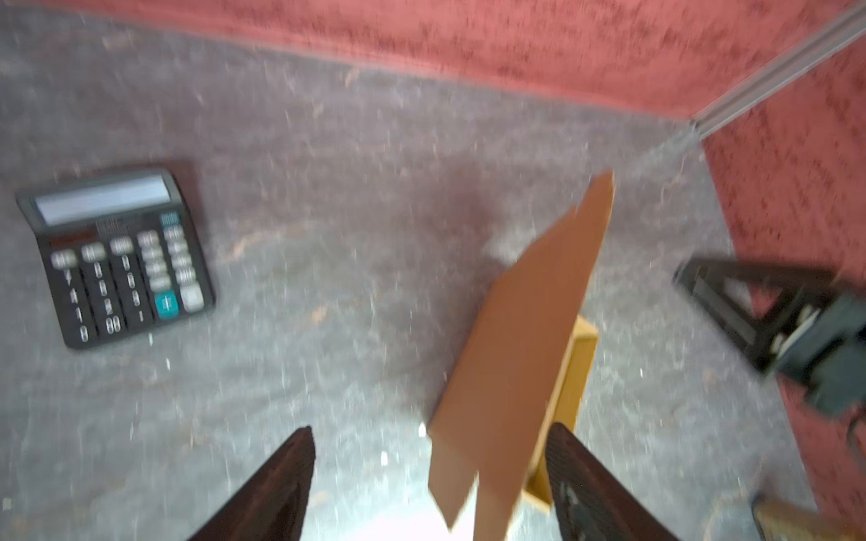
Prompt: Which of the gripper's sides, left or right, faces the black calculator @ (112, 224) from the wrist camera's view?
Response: Left.

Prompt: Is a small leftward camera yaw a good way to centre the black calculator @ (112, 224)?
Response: Yes.

